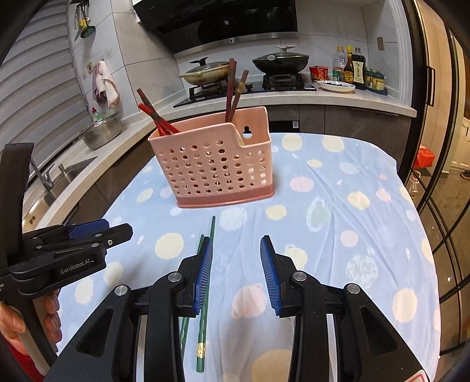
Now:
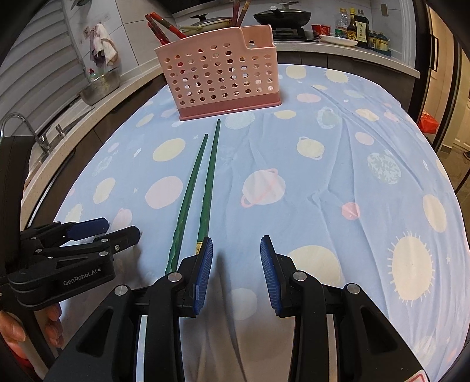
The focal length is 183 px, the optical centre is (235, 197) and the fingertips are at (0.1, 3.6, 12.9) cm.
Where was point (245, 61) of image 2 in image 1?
[239, 159]
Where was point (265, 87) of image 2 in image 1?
[259, 181]
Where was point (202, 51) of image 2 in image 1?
[196, 149]
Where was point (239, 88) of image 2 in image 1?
[233, 184]
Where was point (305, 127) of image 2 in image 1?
[294, 231]
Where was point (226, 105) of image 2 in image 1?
[221, 199]
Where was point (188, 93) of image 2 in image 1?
[184, 186]
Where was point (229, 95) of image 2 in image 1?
[223, 190]
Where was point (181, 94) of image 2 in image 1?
[177, 185]
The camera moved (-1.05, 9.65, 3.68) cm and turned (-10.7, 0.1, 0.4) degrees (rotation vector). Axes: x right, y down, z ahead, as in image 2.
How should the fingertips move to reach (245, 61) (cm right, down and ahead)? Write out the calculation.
In image 1: (239, 159)
Lens distortion: too large to triangulate
Depth by eye ~ 21.5 cm
Right of the camera ~ 1.4 cm
Down from the camera ~ -20.1 cm
Offset = (right, down, depth) - fingertips = (1.4, -20.1, 21.5) - (0.1, 3.6, 12.9) = (1.3, -23.7, 8.6) cm
If I closed now, would that point be between the fingertips? no
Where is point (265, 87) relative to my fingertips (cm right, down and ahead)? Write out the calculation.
In image 1: (259, 181)
Lens distortion: too large to triangulate
Depth by eye ~ 25.3 cm
Right of the camera ~ 4.8 cm
Down from the camera ~ -17.8 cm
Offset = (right, down, depth) - fingertips = (4.8, -17.8, 25.3) - (0.1, 3.6, 12.9) = (4.7, -21.4, 12.4) cm
If I closed now, would that point be between the fingertips? no
